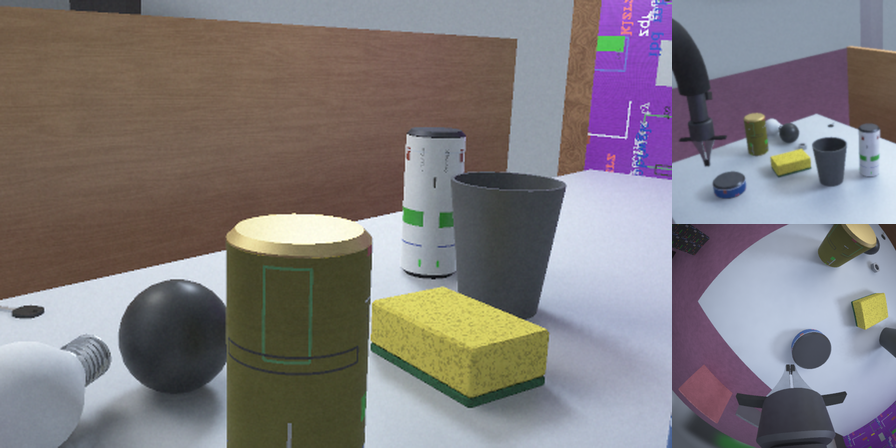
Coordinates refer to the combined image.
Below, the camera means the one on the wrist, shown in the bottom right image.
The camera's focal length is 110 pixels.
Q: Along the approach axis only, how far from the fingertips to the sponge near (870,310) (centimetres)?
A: About 3.6 cm
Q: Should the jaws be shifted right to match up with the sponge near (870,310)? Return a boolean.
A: True
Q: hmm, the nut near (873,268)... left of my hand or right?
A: Right
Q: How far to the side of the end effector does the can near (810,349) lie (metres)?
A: Right: 0.043 m
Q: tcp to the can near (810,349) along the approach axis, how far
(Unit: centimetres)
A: About 4.2 cm
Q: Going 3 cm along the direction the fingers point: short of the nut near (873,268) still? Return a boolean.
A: True
